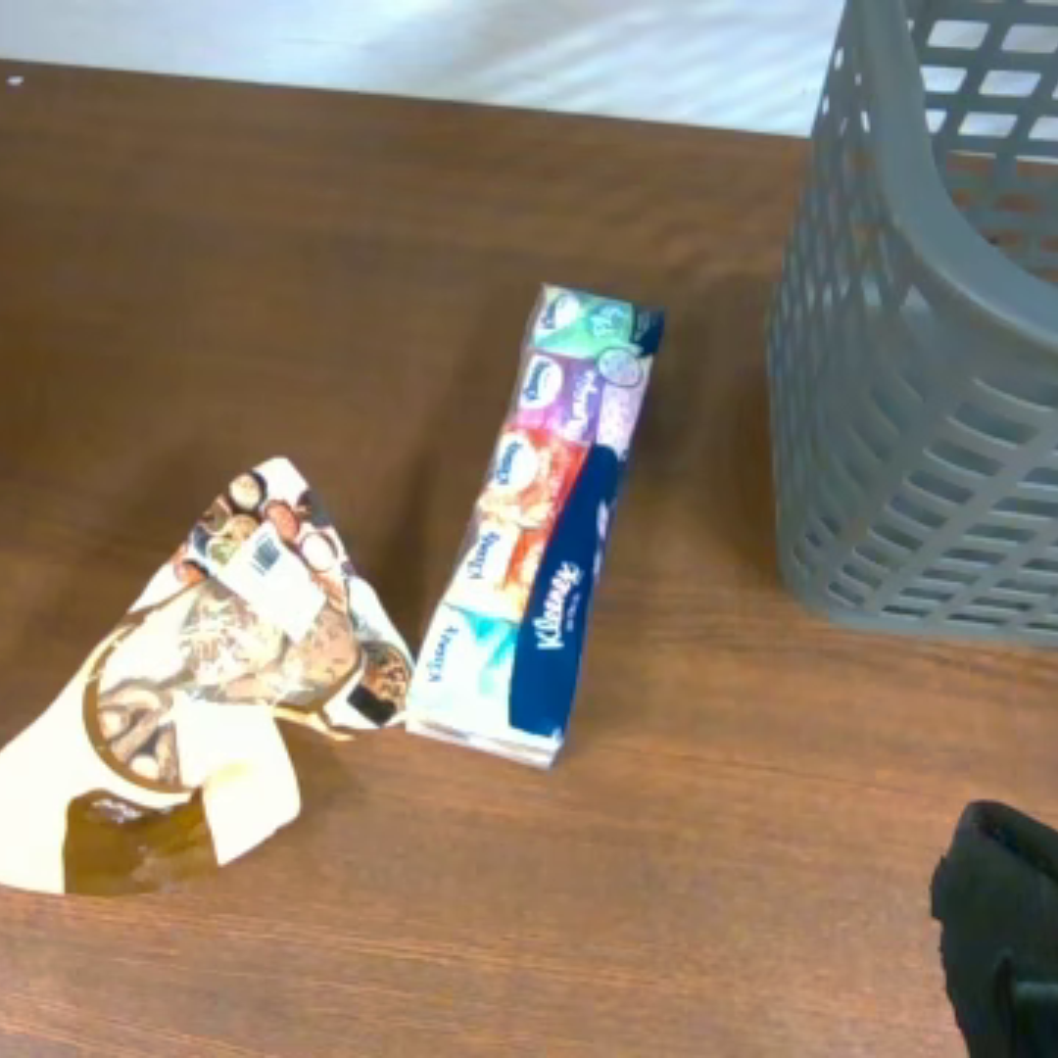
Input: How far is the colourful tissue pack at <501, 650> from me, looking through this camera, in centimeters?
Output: 44.0 cm.
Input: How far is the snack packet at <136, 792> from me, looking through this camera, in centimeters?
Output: 42.4 cm.
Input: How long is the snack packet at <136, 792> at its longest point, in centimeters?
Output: 19.3 cm.
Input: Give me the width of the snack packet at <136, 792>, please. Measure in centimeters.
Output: 11.7 cm.
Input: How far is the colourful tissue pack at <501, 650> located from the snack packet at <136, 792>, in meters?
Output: 0.175 m.
